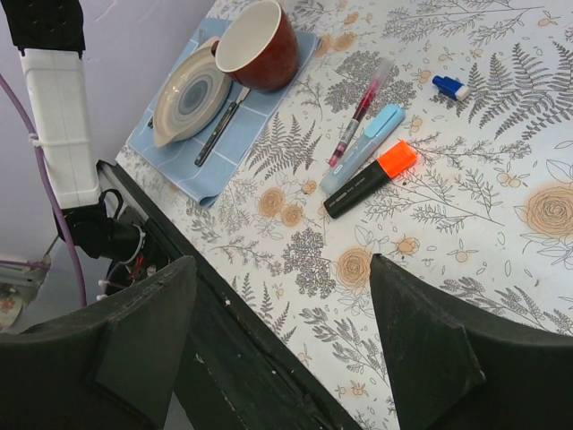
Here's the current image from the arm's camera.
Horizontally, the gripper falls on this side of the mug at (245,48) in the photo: right
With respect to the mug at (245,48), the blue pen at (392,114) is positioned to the right in the frame.
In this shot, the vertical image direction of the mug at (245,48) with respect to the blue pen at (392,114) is up.
